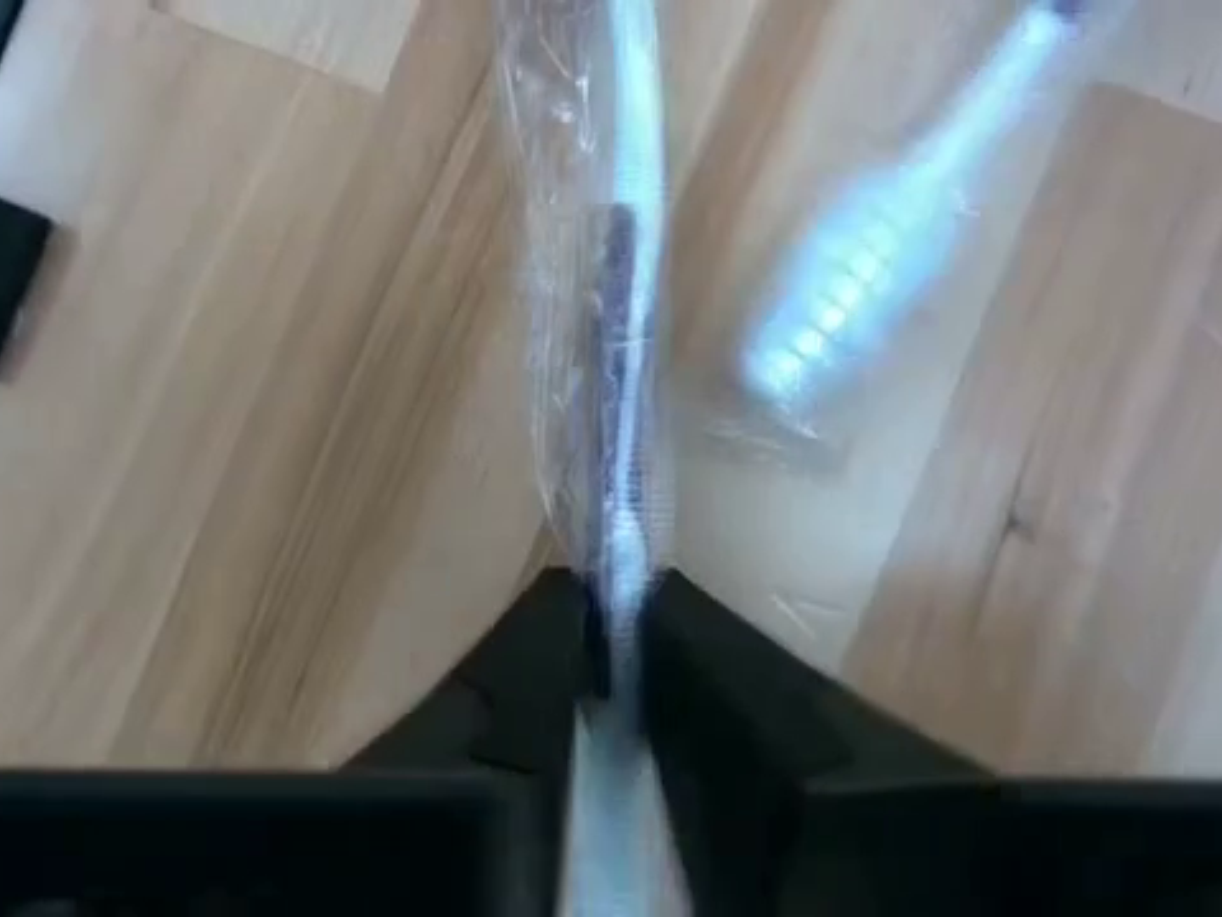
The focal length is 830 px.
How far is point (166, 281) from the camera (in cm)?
9.1
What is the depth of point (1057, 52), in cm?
8.5
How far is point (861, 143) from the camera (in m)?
0.09
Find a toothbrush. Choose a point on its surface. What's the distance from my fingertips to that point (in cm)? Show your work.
Where the fingertips would meet: at (612, 602), depth: about 10.9 cm
Toothbrush: at (856, 271), depth: about 8.6 cm
Ahead = object depth - fingertip depth = 8.6 - 10.9 = -2.3 cm
Right of the fingertips: about 2.3 cm
Down from the fingertips: about -3.8 cm
Total distance = sqrt(ahead^2 + right^2 + down^2) = sqrt((-2.3)^2 + 2.3^2 + (-3.8)^2) = 5.0 cm
